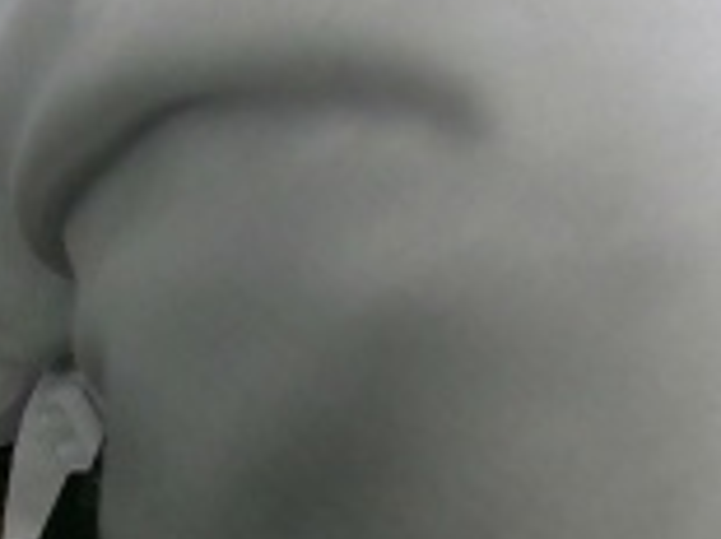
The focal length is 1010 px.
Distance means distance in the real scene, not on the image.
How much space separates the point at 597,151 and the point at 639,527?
2.3 centimetres

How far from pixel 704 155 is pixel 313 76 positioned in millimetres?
25

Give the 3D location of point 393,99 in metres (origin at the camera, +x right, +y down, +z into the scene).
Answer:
(0.002, -0.011, 0.065)

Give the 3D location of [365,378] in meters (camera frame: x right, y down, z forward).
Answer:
(0.000, 0.007, 0.063)

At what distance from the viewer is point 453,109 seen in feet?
0.209

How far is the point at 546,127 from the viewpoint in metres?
0.063

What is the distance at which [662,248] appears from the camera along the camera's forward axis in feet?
0.205

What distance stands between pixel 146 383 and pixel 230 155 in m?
0.017

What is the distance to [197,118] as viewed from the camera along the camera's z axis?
2.78 inches

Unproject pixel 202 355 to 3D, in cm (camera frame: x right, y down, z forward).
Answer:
(-1.1, 0.6, 6.8)

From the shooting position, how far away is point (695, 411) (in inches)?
2.39

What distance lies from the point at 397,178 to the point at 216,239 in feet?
0.044

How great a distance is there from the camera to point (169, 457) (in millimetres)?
68

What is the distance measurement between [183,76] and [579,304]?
0.030 m

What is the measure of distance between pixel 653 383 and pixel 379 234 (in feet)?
0.062

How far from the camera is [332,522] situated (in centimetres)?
6.2

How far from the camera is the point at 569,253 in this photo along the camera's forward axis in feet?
0.204

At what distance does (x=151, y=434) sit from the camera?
0.070 m
